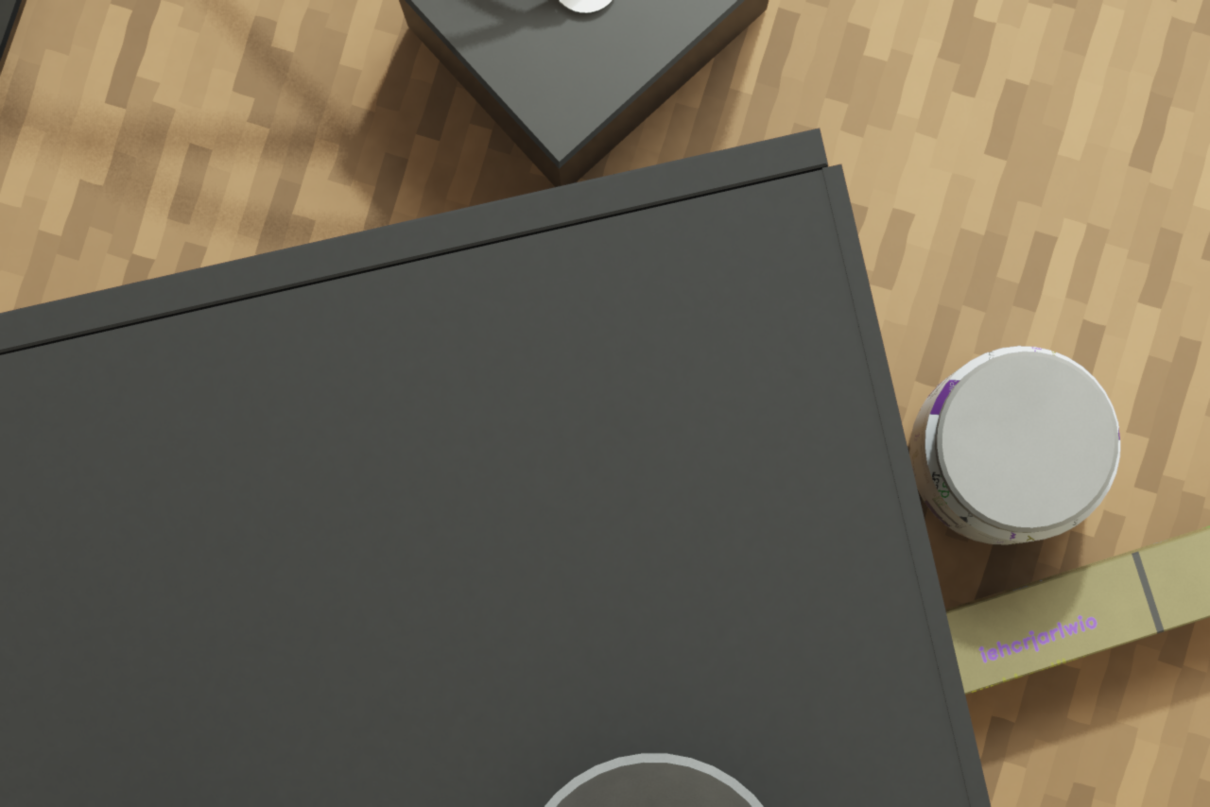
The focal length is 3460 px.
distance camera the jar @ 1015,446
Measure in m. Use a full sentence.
The jar @ 1015,446 appears at a camera distance of 1.46 metres.
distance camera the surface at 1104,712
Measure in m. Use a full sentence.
The surface at 1104,712 appears at a camera distance of 1.56 metres.
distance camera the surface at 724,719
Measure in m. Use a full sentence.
The surface at 724,719 appears at a camera distance of 1.22 metres.
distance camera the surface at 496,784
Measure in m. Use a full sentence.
The surface at 496,784 appears at a camera distance of 1.22 metres.
